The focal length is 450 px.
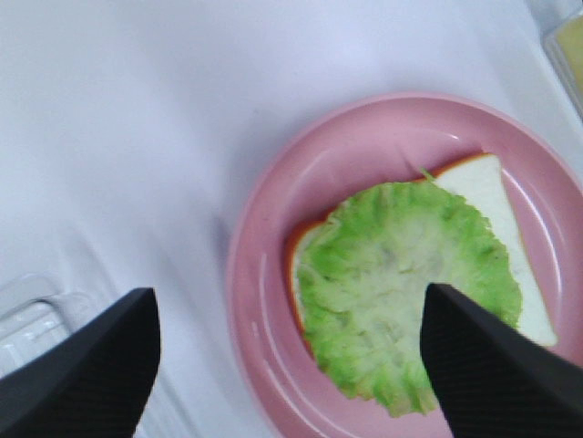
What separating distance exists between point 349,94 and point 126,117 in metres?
0.126

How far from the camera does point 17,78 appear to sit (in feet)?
0.775

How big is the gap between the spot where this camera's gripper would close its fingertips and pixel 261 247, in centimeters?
11.9

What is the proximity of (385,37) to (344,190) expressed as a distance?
9.6 cm

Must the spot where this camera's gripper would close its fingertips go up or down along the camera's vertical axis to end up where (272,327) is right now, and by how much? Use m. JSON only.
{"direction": "down", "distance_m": 0.036}

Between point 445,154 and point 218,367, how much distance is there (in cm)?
17.3

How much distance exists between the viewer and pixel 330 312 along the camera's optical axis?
0.738 feet

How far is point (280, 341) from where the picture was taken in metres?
0.240

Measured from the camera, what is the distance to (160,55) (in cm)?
24.8

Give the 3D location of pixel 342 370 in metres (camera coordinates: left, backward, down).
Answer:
(-0.027, -0.226, 0.086)

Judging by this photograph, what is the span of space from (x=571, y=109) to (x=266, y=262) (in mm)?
213

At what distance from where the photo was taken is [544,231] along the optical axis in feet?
0.843

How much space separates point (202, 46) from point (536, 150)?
0.622ft

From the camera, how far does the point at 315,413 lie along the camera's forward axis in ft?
0.791

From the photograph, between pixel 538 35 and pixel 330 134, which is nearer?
pixel 330 134

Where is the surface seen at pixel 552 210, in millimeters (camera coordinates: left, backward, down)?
(-146, -253, 6)

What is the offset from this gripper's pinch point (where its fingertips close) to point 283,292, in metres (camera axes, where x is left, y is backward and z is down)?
(0.003, -0.123, 0.019)

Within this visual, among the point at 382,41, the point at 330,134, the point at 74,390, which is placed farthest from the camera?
the point at 382,41

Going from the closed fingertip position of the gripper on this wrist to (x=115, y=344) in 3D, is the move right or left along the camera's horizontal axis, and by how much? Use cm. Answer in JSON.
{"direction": "left", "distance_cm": 3.5}

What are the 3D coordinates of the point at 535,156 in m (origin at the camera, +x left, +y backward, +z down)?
(-0.132, -0.245, -0.023)

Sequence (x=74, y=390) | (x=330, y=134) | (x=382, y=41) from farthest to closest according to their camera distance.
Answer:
(x=382, y=41) → (x=330, y=134) → (x=74, y=390)

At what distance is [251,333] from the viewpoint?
229 mm

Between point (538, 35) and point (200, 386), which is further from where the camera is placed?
point (538, 35)

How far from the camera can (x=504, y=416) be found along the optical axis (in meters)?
0.081

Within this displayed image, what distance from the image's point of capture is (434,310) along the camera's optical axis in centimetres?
11.1

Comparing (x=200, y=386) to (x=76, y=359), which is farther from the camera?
(x=200, y=386)

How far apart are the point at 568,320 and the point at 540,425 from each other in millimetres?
221
